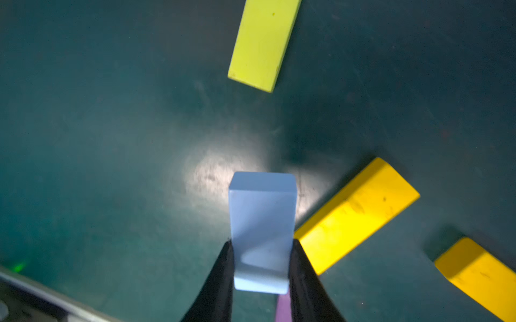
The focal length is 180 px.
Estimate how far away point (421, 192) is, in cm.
13.0
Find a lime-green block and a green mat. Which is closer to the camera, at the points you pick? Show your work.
Lime-green block: at (264, 44), depth ≈ 10.9 cm
Green mat: at (111, 139), depth ≈ 15.6 cm
Comparison: 10.9 < 15.6
Closer: lime-green block
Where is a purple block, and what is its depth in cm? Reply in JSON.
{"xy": [283, 310], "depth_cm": 15.0}
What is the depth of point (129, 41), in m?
0.136
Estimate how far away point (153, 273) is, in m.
0.184
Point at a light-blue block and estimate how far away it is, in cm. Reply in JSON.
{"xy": [262, 222], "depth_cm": 8.0}
